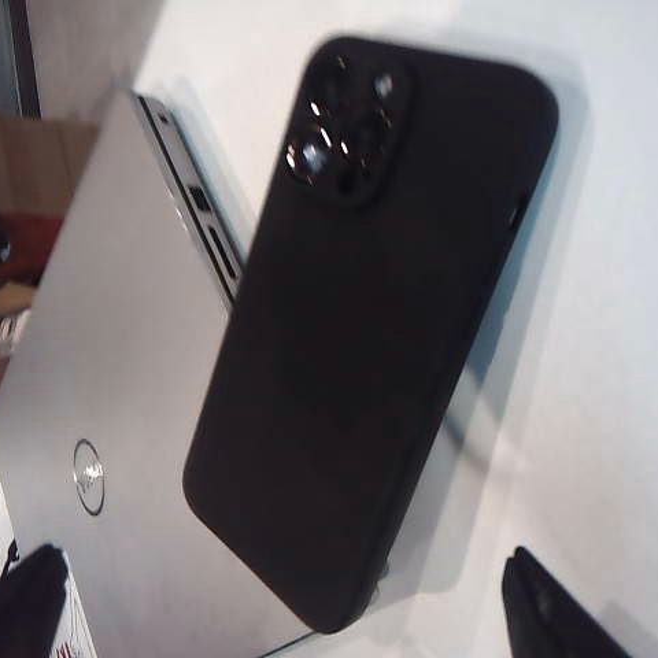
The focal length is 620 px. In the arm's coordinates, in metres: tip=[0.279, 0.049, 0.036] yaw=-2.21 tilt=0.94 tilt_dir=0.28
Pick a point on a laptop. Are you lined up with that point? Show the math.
Laptop: at (93, 417)
Where the gripper would land if it went straight down: (566, 476)
Error right in the image ~ -0.242 m
Error up in the image ~ -0.019 m (as if seen from straight overhead; perspective puts the point's pixel above the landing spot)
Image right, in the arm's axes = (cos(yaw), sin(yaw)) = (cos(-2.21), sin(-2.21)) = (-0.597, -0.803)
Image up, in the arm's axes = (-sin(yaw), cos(yaw)) = (0.803, -0.597)
Move = error right * image right + error up * image up = -0.242 * (-0.597, -0.803) + (-0.019) * (0.803, -0.597) = (0.129, 0.206) m
New position = tip + move = (0.279, 0.049) + (0.129, 0.206) = (0.408, 0.255) m
Length of the move = sqrt(0.129**2 + 0.206**2) = 0.243 m
Lined up (within 0.02 m)? 0.243 >= 0.02, so no
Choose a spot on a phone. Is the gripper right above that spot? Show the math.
Phone: at (413, 154)
Where the gripper would land if it went straight down: (566, 476)
Error right in the image ~ -0.035 m
Error up in the image ~ 0.080 m
Image right, in the arm's axes = (cos(yaw), sin(yaw)) = (cos(-2.21), sin(-2.21)) = (-0.597, -0.803)
Image up, in the arm's axes = (-sin(yaw), cos(yaw)) = (0.803, -0.597)
Move = error right * image right + error up * image up = -0.035 * (-0.597, -0.803) + 0.080 * (0.803, -0.597) = (0.085, -0.020) m
New position = tip + move = (0.279, 0.049) + (0.085, -0.020) = (0.364, 0.029) m
Length of the move = sqrt(0.085**2 + (-0.020)**2) = 0.087 m
Lined up (within 0.02 m)? 0.087 >= 0.02, so no
